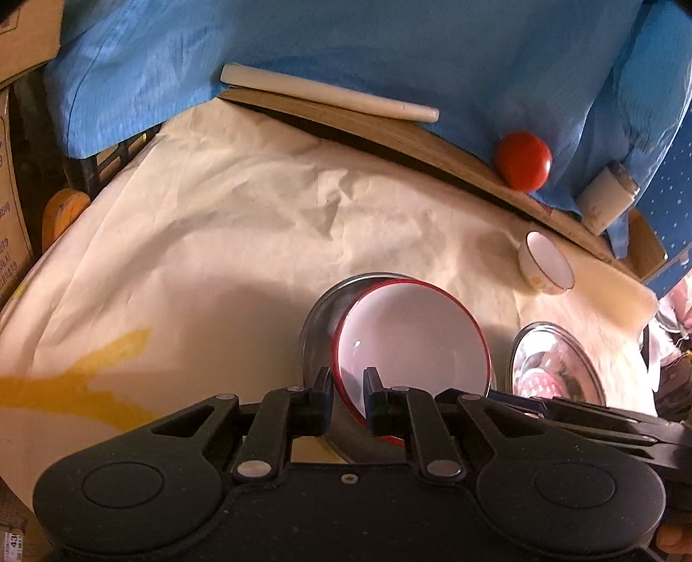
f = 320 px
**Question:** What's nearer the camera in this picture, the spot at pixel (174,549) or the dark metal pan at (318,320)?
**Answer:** The spot at pixel (174,549)

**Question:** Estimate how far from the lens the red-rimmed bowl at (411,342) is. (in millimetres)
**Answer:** ~171 millimetres

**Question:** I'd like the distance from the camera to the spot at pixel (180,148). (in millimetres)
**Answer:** ~249 millimetres

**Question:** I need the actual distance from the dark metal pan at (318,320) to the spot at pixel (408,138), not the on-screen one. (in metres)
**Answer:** ~0.231 metres

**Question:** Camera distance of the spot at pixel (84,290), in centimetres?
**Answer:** ~14.2 centimetres

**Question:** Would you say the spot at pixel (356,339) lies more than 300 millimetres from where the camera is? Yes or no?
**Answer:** No

